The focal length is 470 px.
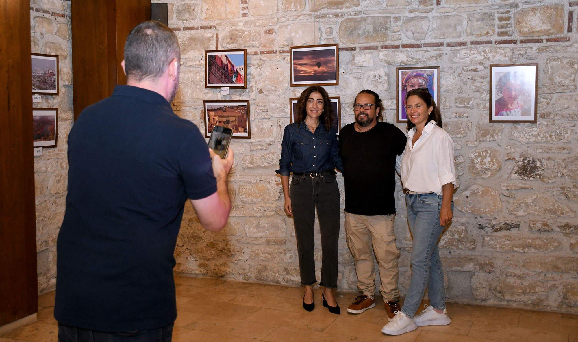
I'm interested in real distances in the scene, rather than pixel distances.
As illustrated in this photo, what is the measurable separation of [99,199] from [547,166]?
373 centimetres

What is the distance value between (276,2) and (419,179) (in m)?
2.35

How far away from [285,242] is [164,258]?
10.6 ft

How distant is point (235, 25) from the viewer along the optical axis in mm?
4824

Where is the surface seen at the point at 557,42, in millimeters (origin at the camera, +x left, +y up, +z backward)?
(-2222, 1070, -3893)

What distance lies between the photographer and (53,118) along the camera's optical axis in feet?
15.1

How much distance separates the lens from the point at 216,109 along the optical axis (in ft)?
16.1

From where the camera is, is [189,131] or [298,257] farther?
[298,257]

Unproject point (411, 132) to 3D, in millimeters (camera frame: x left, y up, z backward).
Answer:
(-978, 308, -3750)

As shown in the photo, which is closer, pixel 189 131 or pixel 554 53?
pixel 189 131

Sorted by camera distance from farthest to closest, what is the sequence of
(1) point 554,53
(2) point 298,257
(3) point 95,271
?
1. (2) point 298,257
2. (1) point 554,53
3. (3) point 95,271

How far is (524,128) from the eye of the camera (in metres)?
4.00

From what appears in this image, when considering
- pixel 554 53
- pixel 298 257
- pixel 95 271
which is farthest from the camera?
pixel 298 257

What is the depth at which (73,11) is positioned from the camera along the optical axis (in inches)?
184

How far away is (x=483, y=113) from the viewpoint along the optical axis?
161 inches

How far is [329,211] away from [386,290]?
0.82m

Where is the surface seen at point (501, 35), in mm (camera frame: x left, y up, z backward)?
(-1813, 1157, -4004)

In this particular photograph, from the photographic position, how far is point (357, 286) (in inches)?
169

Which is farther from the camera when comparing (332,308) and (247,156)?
(247,156)

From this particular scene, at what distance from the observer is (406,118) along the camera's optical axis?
4.27m

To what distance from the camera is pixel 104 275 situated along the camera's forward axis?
4.92ft

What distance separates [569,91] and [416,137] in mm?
1412

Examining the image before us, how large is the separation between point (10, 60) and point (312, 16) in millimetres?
2625
